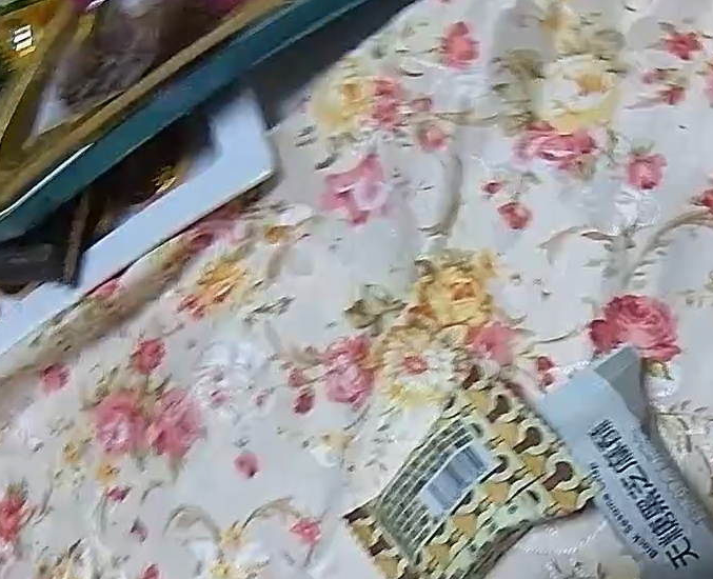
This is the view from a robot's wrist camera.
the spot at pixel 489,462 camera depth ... 23 cm.
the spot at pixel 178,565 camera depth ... 27 cm.
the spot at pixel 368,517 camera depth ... 25 cm.
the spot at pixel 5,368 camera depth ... 32 cm.
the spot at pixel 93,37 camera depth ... 26 cm.
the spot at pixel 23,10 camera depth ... 31 cm.
